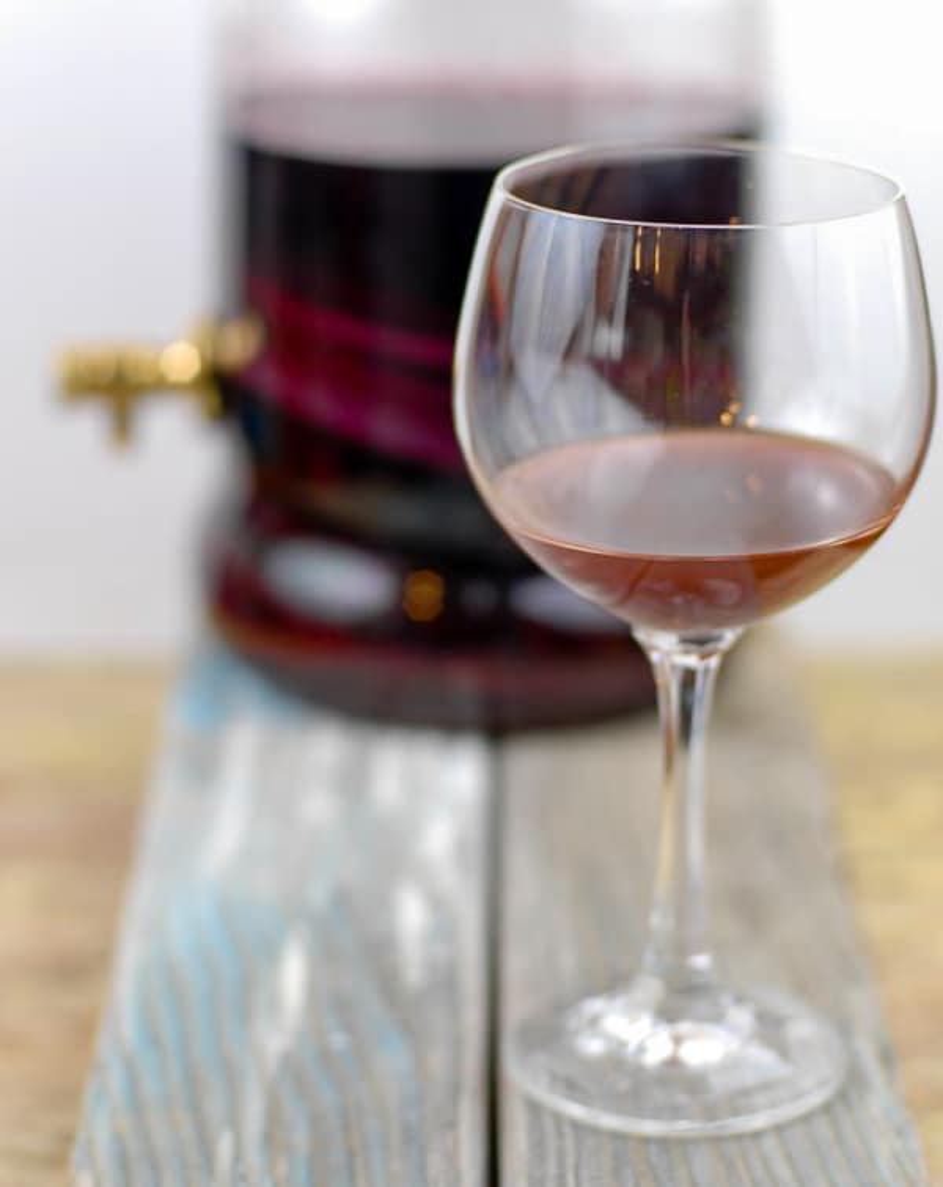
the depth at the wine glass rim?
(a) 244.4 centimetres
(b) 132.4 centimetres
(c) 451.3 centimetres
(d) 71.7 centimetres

d

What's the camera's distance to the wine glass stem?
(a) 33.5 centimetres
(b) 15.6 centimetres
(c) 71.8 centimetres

c

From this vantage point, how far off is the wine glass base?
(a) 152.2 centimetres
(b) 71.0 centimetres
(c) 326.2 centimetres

b

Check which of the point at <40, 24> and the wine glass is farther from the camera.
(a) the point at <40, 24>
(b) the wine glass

a

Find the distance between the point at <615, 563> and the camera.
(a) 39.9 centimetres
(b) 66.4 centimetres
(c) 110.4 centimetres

b

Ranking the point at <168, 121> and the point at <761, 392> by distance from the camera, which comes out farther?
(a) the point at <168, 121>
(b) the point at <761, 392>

a

